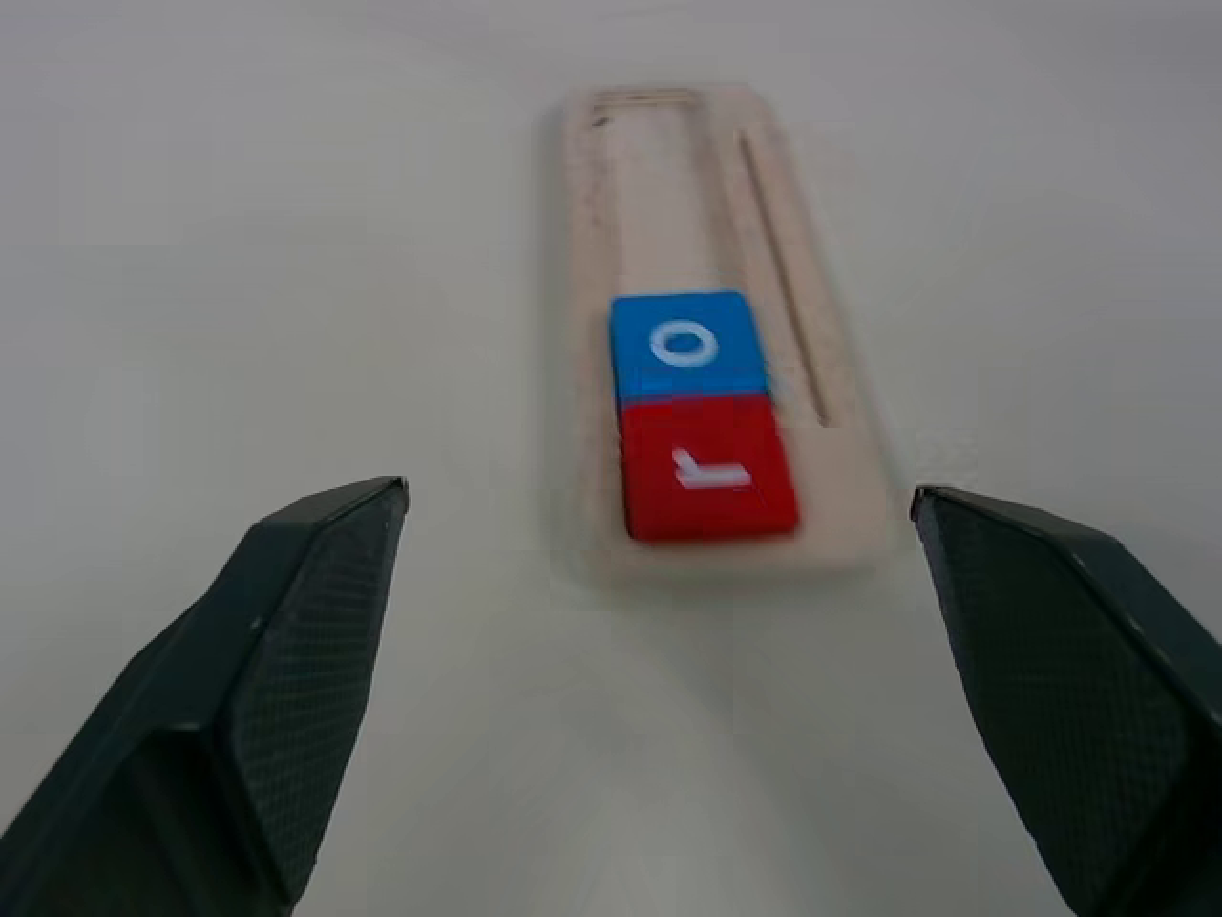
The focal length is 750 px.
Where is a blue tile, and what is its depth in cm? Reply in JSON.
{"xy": [680, 344], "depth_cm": 15.5}
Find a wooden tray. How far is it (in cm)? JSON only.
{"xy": [684, 199], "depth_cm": 20.1}
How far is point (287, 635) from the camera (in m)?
0.07
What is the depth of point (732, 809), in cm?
12.5
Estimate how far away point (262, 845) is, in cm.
6.1
